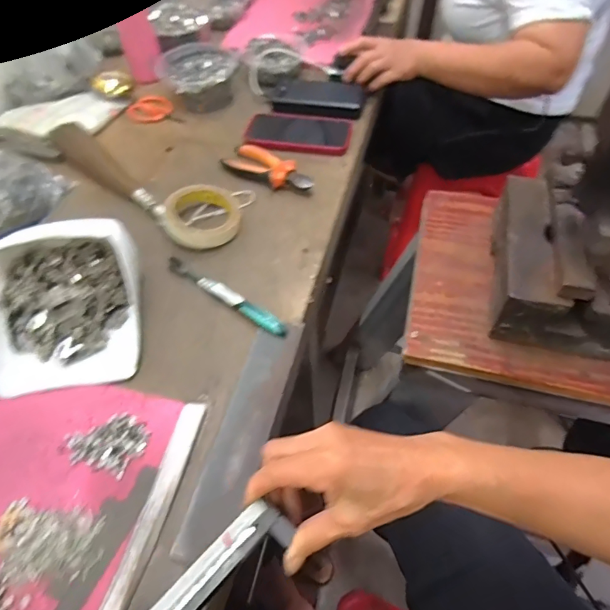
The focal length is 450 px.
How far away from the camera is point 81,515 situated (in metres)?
0.388

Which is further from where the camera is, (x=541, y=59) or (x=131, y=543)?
(x=541, y=59)

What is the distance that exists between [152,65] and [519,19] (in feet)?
2.070

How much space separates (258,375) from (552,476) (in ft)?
0.897

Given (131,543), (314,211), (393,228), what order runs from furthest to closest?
1. (393,228)
2. (314,211)
3. (131,543)

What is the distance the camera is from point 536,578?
476mm

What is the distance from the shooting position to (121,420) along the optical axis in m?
0.436

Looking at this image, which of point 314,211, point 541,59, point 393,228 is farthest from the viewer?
point 393,228

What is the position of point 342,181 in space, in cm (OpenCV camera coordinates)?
(5.5, -17.9, 65.4)

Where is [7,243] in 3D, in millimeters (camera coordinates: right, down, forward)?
(-318, -66, 480)

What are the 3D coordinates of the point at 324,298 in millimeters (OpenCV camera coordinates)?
(52, -18, 1224)

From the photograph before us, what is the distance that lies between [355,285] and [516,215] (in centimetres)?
90.1

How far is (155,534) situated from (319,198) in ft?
1.503

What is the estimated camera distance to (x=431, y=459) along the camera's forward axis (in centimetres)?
30.8

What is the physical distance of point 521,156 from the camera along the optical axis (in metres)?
1.022

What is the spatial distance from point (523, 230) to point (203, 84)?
0.553 meters

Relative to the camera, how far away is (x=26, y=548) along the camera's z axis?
374mm

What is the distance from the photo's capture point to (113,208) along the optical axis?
0.625m

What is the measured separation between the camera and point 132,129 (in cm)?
74.2

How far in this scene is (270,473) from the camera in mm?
314

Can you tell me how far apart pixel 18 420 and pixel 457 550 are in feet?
1.650

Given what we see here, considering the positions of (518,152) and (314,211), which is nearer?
(314,211)
